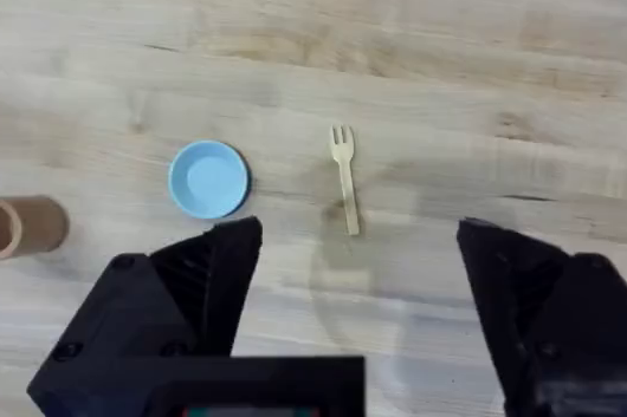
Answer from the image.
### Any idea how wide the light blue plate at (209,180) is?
around 82 millimetres

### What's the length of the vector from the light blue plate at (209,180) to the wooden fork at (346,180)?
around 137 millimetres

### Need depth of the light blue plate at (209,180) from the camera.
around 438 millimetres

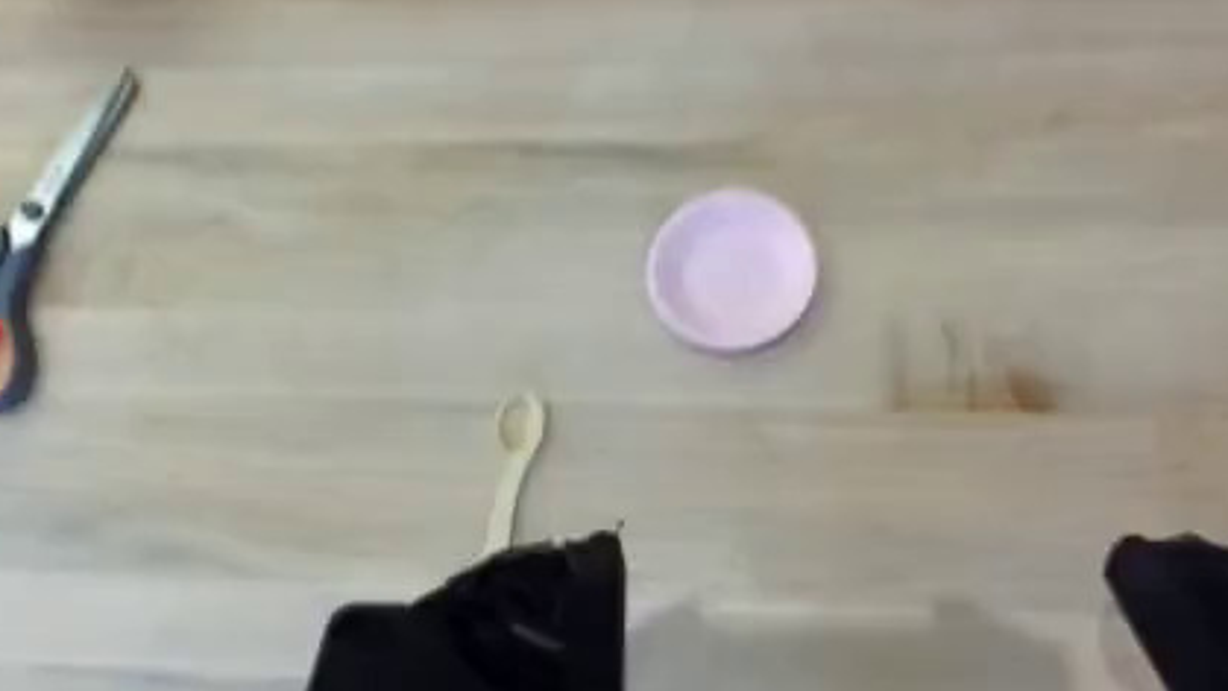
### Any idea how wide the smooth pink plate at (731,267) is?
around 80 millimetres

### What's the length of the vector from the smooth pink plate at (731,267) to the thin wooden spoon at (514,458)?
around 134 millimetres

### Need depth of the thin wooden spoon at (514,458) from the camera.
around 498 millimetres

